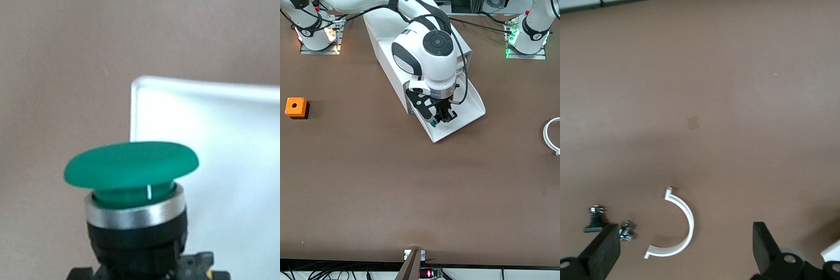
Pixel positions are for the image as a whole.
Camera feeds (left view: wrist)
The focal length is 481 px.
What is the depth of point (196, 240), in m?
0.320
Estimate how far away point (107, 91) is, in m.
0.362
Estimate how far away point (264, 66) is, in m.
0.348
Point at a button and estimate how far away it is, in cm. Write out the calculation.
Pixel: (131, 166)
Opposite edges: (64, 178), (188, 172)
Size in the image = sqrt((188 - 64)^2 + (178 - 172)^2) = 124 px
Actual size ≈ 3.5 cm
Distance = focal length * actual size / size in the image = 481 * 3.5 / 124 = 13.6 cm
